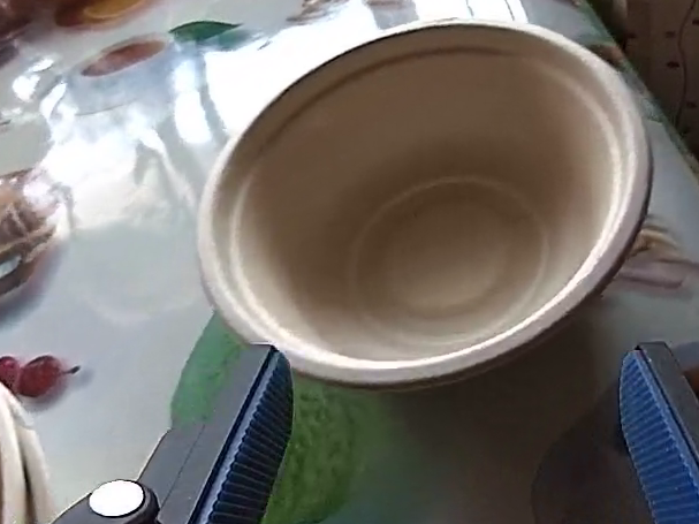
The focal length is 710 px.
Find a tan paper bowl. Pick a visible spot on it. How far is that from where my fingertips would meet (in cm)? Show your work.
Where the fingertips would meet: at (457, 370), depth ~ 12.9 cm
Tan paper bowl: at (449, 184), depth ~ 24.6 cm
Ahead = object depth - fingertip depth = 24.6 - 12.9 = 11.7 cm
Right of the fingertips ~ -0.2 cm
Down from the fingertips ~ -3.3 cm
Distance = sqrt(ahead**2 + right**2 + down**2) = sqrt(11.7**2 + (-0.2)**2 + (-3.3)**2) = 12.2 cm
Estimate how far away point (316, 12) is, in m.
0.359
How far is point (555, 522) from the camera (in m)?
0.168
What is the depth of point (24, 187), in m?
0.299
